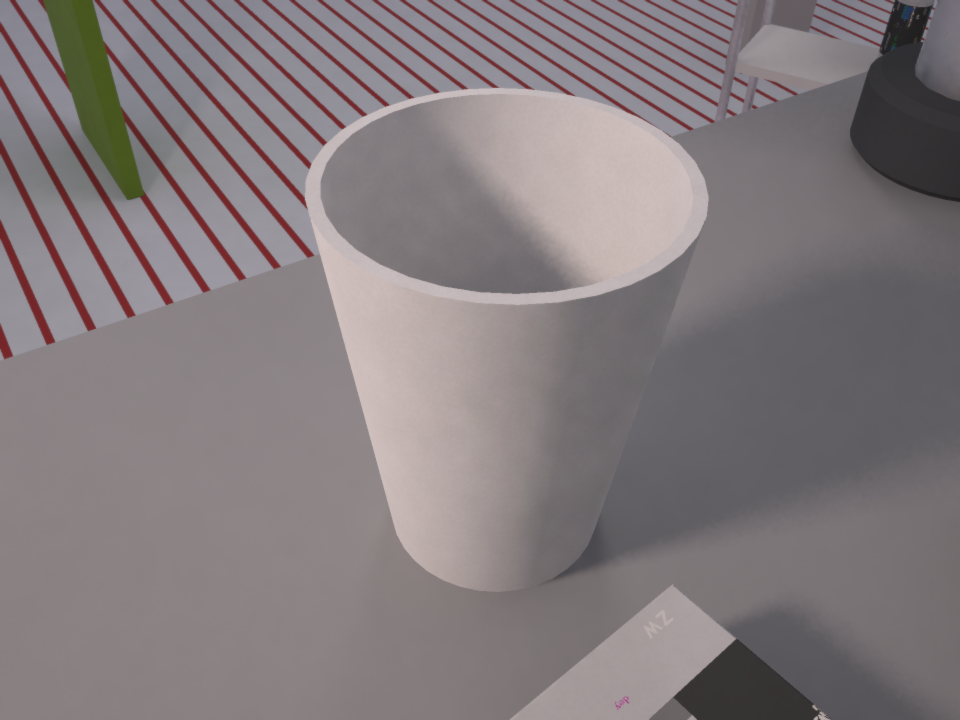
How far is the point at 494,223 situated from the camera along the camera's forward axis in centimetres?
23.6

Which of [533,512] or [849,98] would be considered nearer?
[533,512]

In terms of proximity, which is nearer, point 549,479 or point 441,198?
point 549,479

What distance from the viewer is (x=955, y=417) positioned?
0.941 ft

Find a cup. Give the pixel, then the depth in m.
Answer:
[502, 372], 0.173 m

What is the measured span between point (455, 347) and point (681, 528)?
114 mm

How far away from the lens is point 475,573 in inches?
9.13

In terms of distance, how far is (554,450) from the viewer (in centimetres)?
19.5

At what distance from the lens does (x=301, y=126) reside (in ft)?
5.93

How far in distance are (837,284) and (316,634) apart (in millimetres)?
221

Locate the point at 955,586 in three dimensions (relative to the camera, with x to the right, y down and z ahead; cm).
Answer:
(12.3, 5.8, 24.1)

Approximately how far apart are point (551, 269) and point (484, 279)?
0.059 ft

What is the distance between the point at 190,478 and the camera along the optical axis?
265 millimetres

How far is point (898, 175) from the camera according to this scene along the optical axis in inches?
14.98

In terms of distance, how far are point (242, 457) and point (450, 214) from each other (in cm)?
9.7

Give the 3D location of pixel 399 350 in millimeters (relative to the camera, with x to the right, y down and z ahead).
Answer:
(-15, -2, 177)

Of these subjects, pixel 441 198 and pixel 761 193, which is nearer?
pixel 441 198

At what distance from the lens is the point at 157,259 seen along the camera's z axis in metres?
1.48
